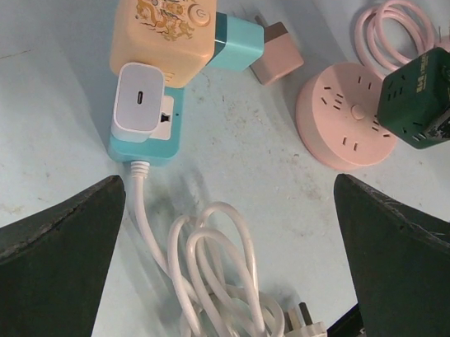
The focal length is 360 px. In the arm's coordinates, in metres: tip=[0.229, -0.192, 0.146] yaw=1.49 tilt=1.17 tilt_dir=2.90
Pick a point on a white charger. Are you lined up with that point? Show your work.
White charger: at (141, 77)
Spot straight below the gripper: (167, 205)
Offset right in the picture ≈ -0.034 m
Offset up in the picture ≈ 0.070 m
Picture right, in the arm's axes = (cos(yaw), sin(yaw)) = (cos(1.49), sin(1.49)) = (0.081, 0.997)
Picture up, in the arm's axes = (-sin(yaw), cos(yaw)) = (-0.997, 0.081)
Move = offset right × picture right + offset up × picture up = -0.034 × (0.081, 0.997) + 0.070 × (-0.997, 0.081) = (-0.073, -0.028) m
Target = tip + move = (0.229, -0.192) + (-0.073, -0.028) = (0.156, -0.220) m
Length of the move = √((-0.073)² + (-0.028)²) = 0.078 m
Lined up (within 0.02 m)? 0.078 ≥ 0.02, so no
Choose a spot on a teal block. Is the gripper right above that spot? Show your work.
Teal block: at (238, 32)
Spot straight below the gripper: (167, 205)
Offset right in the picture ≈ 0.031 m
Offset up in the picture ≈ 0.116 m
Picture right, in the arm's axes = (cos(yaw), sin(yaw)) = (cos(1.49), sin(1.49)) = (0.081, 0.997)
Picture up, in the arm's axes = (-sin(yaw), cos(yaw)) = (-0.997, 0.081)
Move = offset right × picture right + offset up × picture up = 0.031 × (0.081, 0.997) + 0.116 × (-0.997, 0.081) = (-0.113, 0.040) m
Target = tip + move = (0.229, -0.192) + (-0.113, 0.040) = (0.116, -0.152) m
Length of the move = √((-0.113)² + 0.040²) = 0.120 m
Lined up (within 0.02 m)? 0.120 ≥ 0.02, so no
